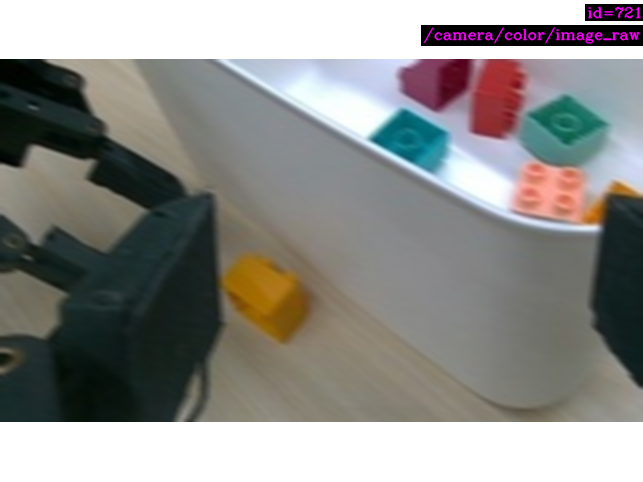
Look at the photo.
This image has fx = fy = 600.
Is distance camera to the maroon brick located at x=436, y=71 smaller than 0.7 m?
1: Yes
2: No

1

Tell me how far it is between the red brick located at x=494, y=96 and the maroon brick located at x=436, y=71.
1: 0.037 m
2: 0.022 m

1

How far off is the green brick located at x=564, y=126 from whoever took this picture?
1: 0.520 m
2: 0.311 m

2

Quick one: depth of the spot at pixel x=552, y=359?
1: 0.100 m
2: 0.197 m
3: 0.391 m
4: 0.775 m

2

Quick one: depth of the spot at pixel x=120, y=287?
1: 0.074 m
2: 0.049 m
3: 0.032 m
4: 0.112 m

1

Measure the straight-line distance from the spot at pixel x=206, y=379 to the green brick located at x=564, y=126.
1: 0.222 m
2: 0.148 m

1

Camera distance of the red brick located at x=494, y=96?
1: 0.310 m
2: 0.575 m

1

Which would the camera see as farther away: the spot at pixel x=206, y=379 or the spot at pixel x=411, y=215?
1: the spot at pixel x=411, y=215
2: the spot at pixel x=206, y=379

2

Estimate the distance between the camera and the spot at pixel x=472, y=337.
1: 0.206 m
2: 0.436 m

1

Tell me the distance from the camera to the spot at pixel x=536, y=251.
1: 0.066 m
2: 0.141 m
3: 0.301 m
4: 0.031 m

2

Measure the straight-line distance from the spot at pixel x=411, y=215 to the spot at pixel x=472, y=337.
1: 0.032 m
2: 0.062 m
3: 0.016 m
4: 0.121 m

2

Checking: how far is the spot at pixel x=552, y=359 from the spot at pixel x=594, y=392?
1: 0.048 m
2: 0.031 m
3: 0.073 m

3

